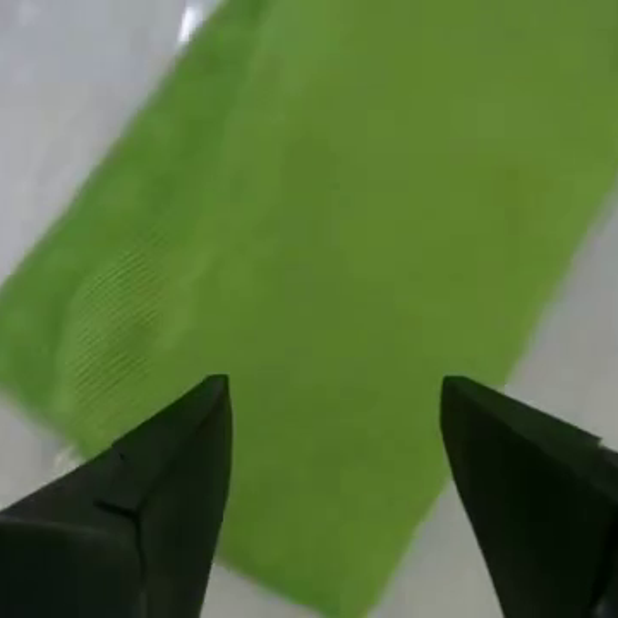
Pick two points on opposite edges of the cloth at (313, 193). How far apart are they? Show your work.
Actual size: about 14.6 cm
Opposite edges: (151, 98), (535, 322)
Apparent size = sqrt((535 - 151)^2 + (322 - 98)^2) = 445 px
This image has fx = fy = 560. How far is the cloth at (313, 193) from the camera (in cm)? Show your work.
Depth = focal length * actual size / apparent size = 560 * 14.6 / 445 = 18.4 cm
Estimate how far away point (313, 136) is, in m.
0.181
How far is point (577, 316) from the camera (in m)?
0.193
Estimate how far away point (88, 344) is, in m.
0.162
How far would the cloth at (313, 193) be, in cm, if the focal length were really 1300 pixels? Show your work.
Depth = focal length * actual size / apparent size = 1300 * 14.6 / 445 = 42.7 cm
